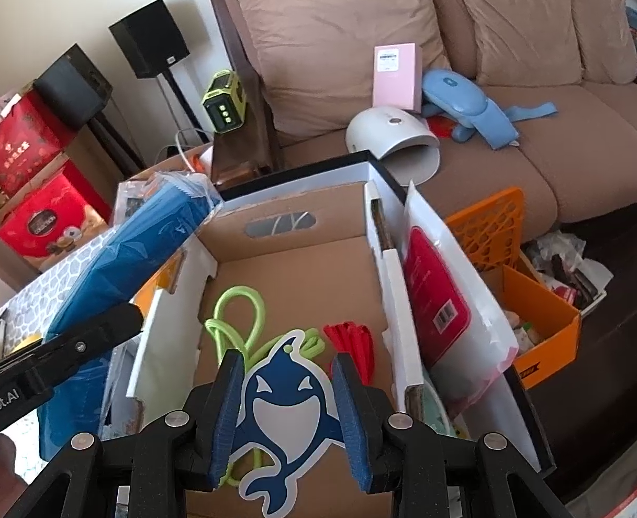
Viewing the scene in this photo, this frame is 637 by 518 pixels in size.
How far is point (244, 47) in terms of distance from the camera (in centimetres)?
82.1

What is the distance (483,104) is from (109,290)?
74.8cm

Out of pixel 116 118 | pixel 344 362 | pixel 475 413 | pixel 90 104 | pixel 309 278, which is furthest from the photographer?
pixel 116 118

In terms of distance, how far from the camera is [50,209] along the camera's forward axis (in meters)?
0.64

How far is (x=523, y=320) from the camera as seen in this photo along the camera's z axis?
546 millimetres

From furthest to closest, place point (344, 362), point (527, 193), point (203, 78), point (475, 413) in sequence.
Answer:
point (203, 78), point (527, 193), point (475, 413), point (344, 362)

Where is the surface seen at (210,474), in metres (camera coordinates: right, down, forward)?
(-0.024, 0.051, 0.061)

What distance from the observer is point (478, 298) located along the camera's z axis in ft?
0.62

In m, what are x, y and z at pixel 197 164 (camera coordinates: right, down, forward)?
(-0.318, -0.255, 0.793)

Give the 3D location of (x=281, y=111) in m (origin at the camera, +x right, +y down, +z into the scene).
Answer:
(-0.085, -0.371, 0.748)

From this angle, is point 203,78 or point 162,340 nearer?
point 162,340

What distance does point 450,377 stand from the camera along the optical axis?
217 millimetres

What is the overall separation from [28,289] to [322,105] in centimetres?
77.2

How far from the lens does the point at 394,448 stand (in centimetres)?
7.1

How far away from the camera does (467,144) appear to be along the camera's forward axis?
2.182 feet

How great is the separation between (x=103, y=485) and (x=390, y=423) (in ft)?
0.26

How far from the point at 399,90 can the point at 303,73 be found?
23.5 cm

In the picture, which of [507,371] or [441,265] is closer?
[507,371]

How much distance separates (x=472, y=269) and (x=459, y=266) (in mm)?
11

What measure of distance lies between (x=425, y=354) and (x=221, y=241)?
212mm

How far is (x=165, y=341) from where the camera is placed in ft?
0.73

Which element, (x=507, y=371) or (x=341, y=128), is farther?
(x=341, y=128)

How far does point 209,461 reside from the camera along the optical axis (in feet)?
0.21
